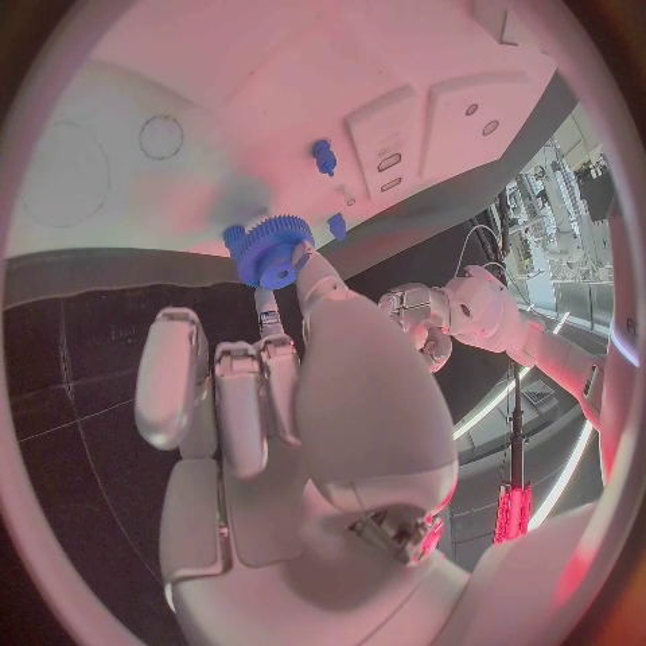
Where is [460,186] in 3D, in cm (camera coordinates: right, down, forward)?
(24.4, -18.5, 21.7)

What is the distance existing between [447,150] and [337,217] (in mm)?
141

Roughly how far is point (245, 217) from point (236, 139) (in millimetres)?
73

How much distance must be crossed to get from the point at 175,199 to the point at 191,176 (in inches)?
0.79

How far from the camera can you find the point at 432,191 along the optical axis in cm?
22.0

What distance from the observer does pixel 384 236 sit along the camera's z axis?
0.366m

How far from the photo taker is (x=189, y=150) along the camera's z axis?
0.220 ft

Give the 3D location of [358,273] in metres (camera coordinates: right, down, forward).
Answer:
(0.165, -0.155, 0.702)

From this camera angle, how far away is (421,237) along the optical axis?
493mm

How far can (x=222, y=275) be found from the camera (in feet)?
0.763

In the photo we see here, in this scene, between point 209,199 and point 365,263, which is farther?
point 365,263

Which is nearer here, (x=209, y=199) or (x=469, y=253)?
(x=209, y=199)

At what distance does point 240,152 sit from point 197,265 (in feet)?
0.443

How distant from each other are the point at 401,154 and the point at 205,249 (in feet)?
0.660

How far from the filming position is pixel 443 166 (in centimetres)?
15.1

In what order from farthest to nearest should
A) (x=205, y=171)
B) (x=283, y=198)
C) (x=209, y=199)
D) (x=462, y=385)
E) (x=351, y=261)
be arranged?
1. (x=462, y=385)
2. (x=351, y=261)
3. (x=283, y=198)
4. (x=209, y=199)
5. (x=205, y=171)

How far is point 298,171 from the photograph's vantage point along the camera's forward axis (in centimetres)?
12.3

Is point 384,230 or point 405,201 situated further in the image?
point 384,230

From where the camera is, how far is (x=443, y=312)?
221 mm

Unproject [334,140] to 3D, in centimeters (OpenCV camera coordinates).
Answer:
(1.2, -10.5, 10.5)

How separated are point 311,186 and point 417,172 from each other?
0.412 feet

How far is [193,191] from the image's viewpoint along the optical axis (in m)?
0.094

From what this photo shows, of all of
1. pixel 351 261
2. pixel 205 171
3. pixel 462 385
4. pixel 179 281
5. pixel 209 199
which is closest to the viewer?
pixel 205 171
